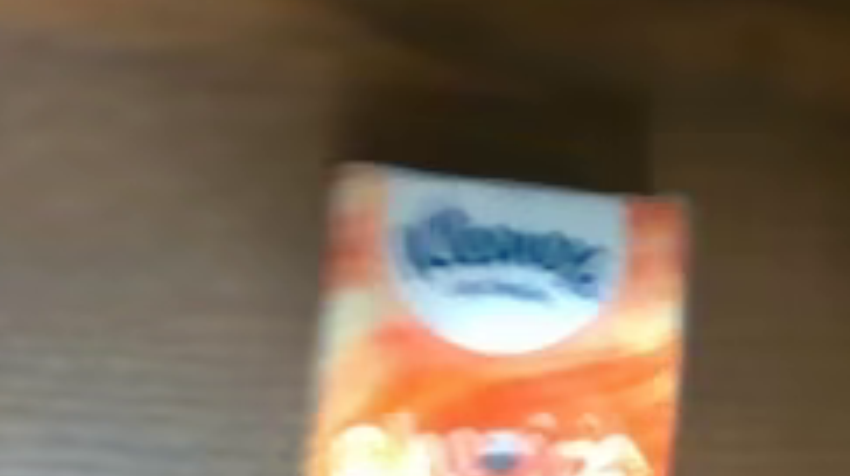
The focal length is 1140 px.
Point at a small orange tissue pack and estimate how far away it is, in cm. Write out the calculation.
Position in the image: (505, 288)
Edges: (316, 419), (668, 454)
Apparent size = √((668 − 316)² + (454 − 419)²) = 354 px
True size ≈ 4.7 cm
Distance = focal length × true size ÷ apparent size = 1140 × 4.7 ÷ 354 = 15.1 cm
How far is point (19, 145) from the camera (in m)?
0.182
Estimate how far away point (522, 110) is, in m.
0.193
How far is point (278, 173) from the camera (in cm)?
18.8
